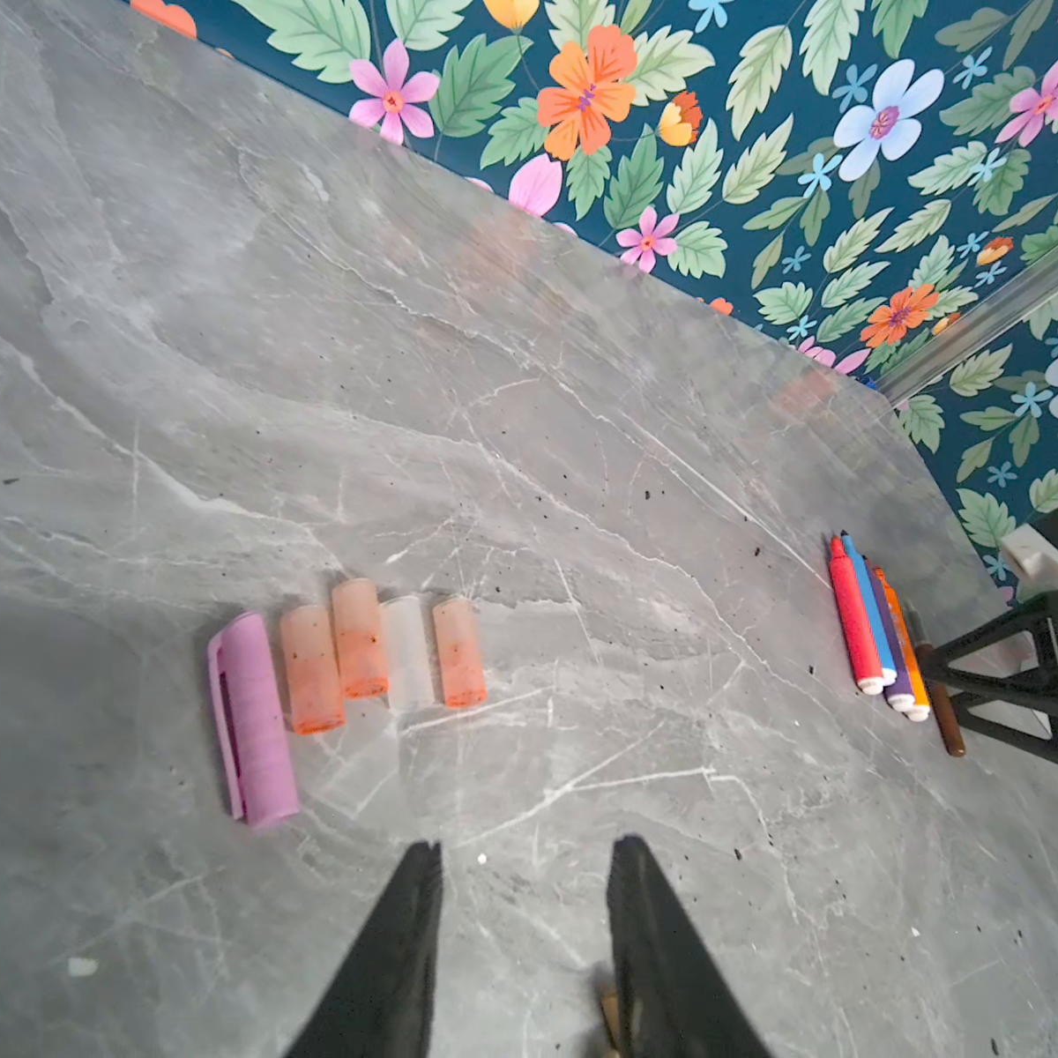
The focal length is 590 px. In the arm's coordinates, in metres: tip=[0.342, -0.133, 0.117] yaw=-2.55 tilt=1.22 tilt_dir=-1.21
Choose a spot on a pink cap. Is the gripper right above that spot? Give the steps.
Pink cap: pixel (239, 651)
Going straight down, the gripper lands at: (321, 956)
Error right in the image ≈ -0.044 m
Error up in the image ≈ 0.068 m
Image right, in the arm's axes = (cos(yaw), sin(yaw)) = (cos(-2.55), sin(-2.55)) = (-0.830, -0.558)
Image up, in the arm's axes = (-sin(yaw), cos(yaw)) = (0.558, -0.830)
Move = error right × image right + error up × image up = -0.044 × (-0.830, -0.558) + 0.068 × (0.558, -0.830) = (0.074, -0.032) m
Target = tip + move = (0.342, -0.133) + (0.074, -0.032) = (0.416, -0.165) m
Length of the move = √(0.074² + (-0.032)²) = 0.081 m
Lined up (within 0.02 m)? 0.081 ≥ 0.02, so no
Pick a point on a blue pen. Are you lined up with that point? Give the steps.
Blue pen: pixel (861, 570)
Going straight down, the gripper lands at: (321, 956)
Error right in the image ≈ 0.346 m
Error up in the image ≈ 0.237 m
Image right, in the arm's axes = (cos(yaw), sin(yaw)) = (cos(-2.55), sin(-2.55)) = (-0.830, -0.558)
Image up, in the arm's axes = (-sin(yaw), cos(yaw)) = (0.558, -0.830)
Move = error right × image right + error up × image up = 0.346 × (-0.830, -0.558) + 0.237 × (0.558, -0.830) = (-0.155, -0.390) m
Target = tip + move = (0.342, -0.133) + (-0.155, -0.390) = (0.187, -0.523) m
Length of the move = √((-0.155)² + (-0.390)²) = 0.420 m
Lined up (within 0.02 m)? 0.420 ≥ 0.02, so no
